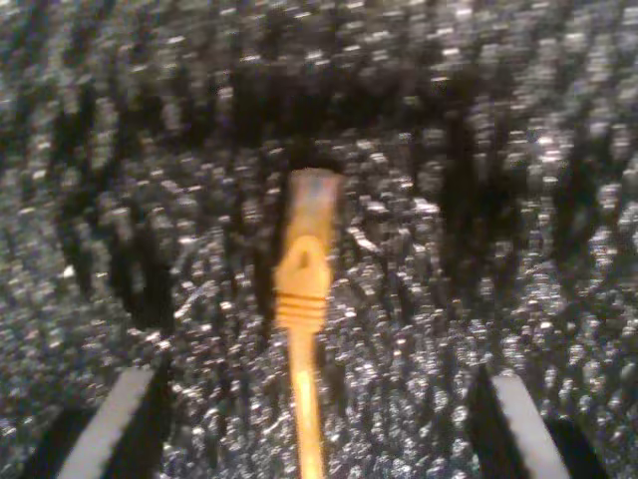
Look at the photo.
measured distance the black mat @ x=518, y=249 to the spot at pixel x=471, y=370 - 3.9 cm
depth reading for the black mat @ x=518, y=249 - 15.4 cm
closest between the spot at pixel x=277, y=407 and the spot at pixel x=85, y=56 - The spot at pixel x=85, y=56
